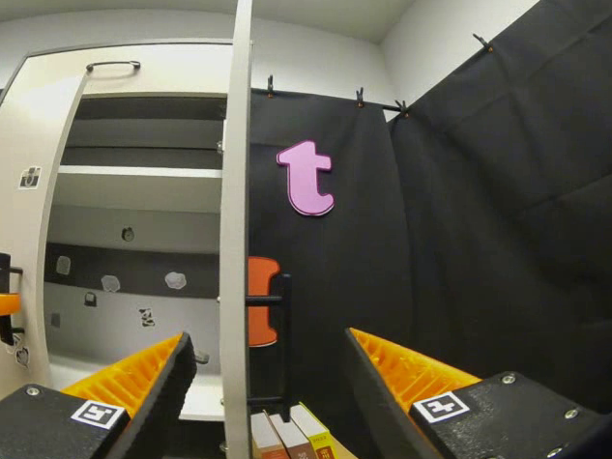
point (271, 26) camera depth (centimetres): 197.2
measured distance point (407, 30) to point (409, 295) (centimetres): 222.7
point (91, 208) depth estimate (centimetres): 69.2
